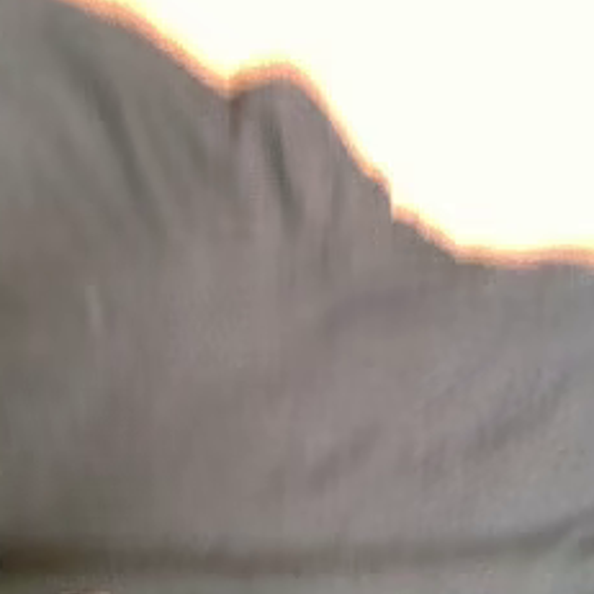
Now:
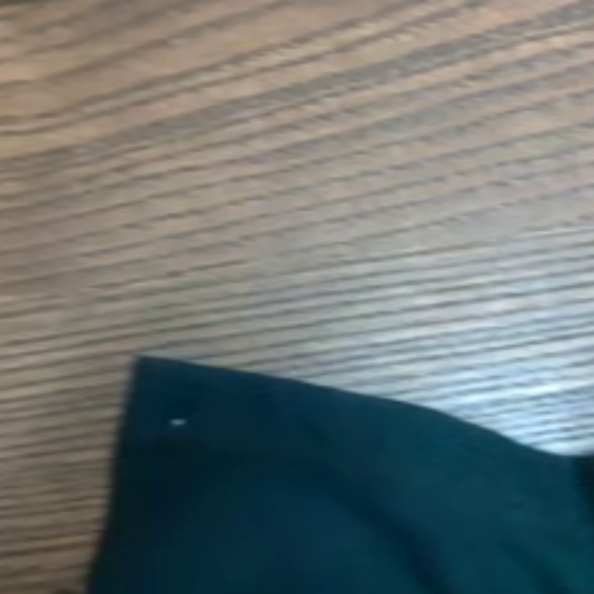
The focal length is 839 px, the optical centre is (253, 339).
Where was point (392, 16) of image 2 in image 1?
out of view
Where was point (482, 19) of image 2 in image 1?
out of view
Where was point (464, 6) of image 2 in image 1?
out of view
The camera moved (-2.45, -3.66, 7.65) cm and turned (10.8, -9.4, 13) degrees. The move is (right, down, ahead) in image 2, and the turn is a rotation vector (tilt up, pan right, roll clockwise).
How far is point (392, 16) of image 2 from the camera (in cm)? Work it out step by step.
Match in image 1: out of view, so can't triangulate
Depth: about 21.5 cm
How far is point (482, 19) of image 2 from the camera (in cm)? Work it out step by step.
Match in image 1: out of view, so can't triangulate
Depth: about 21.4 cm
